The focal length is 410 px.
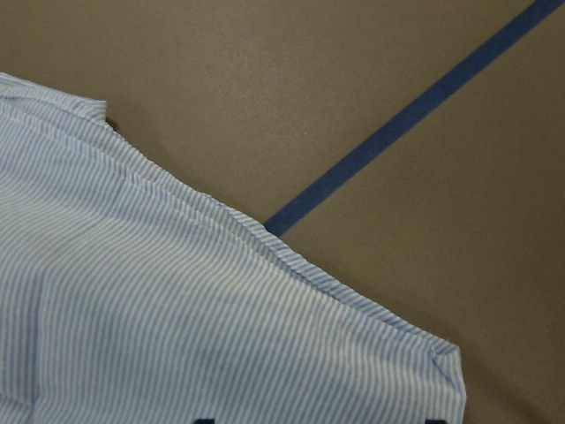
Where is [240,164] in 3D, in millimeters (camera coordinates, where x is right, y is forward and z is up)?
(-21, 200, 23)

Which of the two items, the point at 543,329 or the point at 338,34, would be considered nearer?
the point at 543,329

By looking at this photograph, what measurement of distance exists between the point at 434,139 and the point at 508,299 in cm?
7.7

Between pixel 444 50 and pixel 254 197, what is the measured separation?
0.390 ft

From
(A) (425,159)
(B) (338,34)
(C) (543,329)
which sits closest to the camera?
(C) (543,329)

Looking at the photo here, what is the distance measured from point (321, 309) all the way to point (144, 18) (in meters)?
0.19

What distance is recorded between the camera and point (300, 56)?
21.2cm

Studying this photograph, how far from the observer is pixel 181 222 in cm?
18.8

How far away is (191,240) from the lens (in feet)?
0.60

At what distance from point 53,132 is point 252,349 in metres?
0.15

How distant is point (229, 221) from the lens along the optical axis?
18.6cm

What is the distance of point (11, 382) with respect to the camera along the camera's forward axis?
16.8 cm

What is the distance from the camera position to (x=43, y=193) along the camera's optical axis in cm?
19.5

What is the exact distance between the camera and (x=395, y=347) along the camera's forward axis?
164 millimetres

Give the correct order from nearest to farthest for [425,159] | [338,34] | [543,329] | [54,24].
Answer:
[543,329] < [425,159] < [338,34] < [54,24]

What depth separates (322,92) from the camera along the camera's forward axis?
205mm

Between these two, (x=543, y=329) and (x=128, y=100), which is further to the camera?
(x=128, y=100)

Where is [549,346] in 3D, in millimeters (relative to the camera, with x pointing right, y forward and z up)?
(106, 162, -54)

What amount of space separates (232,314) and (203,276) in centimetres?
2.1

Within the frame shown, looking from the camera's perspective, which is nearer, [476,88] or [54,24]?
[476,88]

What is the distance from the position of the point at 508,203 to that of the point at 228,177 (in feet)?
0.42

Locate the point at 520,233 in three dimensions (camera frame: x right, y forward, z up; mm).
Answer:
(101, 174, -10)

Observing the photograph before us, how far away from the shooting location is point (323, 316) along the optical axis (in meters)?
0.17
